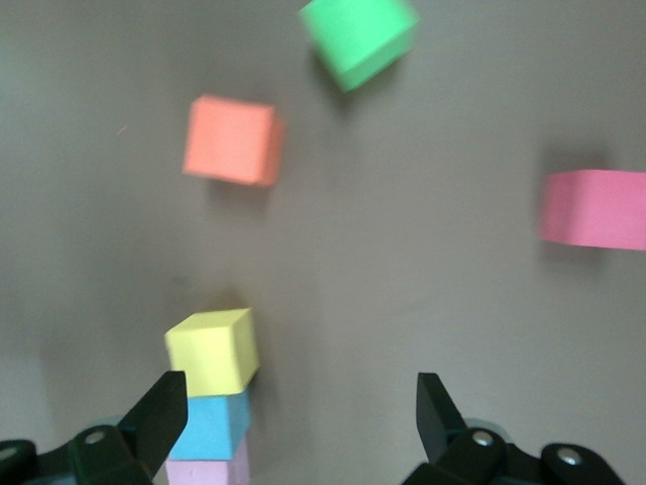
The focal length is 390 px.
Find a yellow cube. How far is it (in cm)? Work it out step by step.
Location: (212, 346)
Edge pixels: (171, 360), (256, 348)
Apparent size = √((256 − 171)² + (360 − 348)²) = 86 px
Actual size ≈ 8.0 cm
Distance = focal length × actual size / apparent size = 390 × 8.0 / 86 = 36.3 cm
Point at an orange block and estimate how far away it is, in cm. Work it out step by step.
Location: (234, 140)
Edge pixels: (227, 180), (241, 101)
Apparent size = √((241 − 227)² + (180 − 101)²) = 80 px
Actual size ≈ 6.5 cm
Distance = focal length × actual size / apparent size = 390 × 6.5 / 80 = 31.7 cm
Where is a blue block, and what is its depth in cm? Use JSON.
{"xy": [218, 423], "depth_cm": 35.1}
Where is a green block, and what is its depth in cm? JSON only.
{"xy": [359, 35], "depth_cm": 30.2}
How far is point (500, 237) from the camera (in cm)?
36.7
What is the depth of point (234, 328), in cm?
34.9
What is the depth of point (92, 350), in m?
0.42
